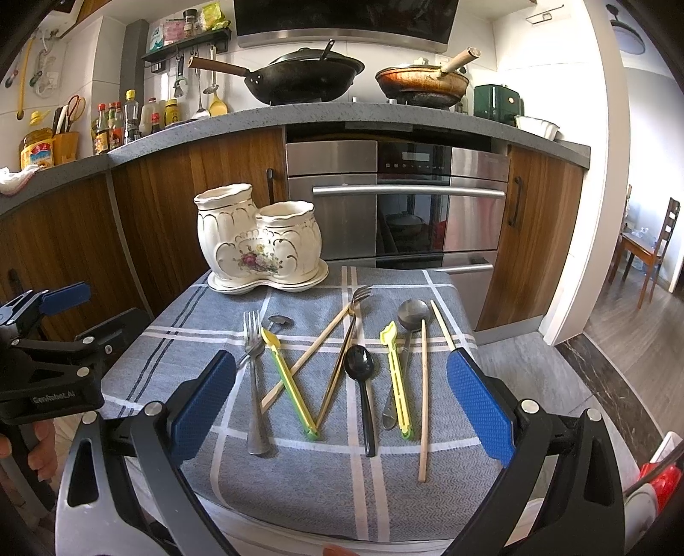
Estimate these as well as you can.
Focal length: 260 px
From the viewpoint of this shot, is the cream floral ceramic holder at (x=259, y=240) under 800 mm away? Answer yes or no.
yes
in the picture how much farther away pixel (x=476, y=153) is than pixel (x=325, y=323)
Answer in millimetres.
Roughly 231 mm.
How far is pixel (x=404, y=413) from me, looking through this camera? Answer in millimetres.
Close to 192 mm.
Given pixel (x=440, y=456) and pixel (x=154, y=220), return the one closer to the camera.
Going with pixel (x=440, y=456).
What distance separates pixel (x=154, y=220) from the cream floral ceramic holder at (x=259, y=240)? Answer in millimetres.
My estimate is 423 mm.
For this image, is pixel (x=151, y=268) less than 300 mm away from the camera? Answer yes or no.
no
